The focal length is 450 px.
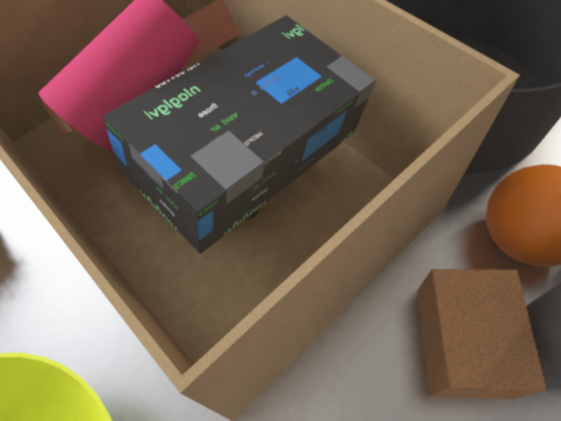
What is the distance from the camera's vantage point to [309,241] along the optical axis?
16.07 inches

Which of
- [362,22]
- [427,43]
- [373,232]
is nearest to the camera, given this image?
[373,232]

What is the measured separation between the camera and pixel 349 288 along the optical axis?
32.9cm

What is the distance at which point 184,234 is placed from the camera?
1.015 ft

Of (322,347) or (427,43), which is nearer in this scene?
(427,43)

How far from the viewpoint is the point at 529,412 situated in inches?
13.25

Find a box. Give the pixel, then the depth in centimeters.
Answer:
(237, 128), 29.5 centimeters

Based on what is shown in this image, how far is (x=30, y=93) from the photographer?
45.9 centimetres

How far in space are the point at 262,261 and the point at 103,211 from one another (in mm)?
166

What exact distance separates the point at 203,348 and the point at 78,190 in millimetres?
210

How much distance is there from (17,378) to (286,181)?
9.81 inches

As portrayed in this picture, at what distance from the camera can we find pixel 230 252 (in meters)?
0.406

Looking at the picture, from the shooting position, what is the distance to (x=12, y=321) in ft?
1.267

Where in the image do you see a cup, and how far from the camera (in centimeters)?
(120, 67), 30.0 centimeters

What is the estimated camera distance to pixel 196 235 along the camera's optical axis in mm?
289

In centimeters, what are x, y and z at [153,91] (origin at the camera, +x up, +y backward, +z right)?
(8.1, -30.2, -8.7)

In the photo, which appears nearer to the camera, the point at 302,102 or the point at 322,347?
the point at 302,102

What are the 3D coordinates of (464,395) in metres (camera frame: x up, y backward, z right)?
(-0.136, -0.332, 0.135)
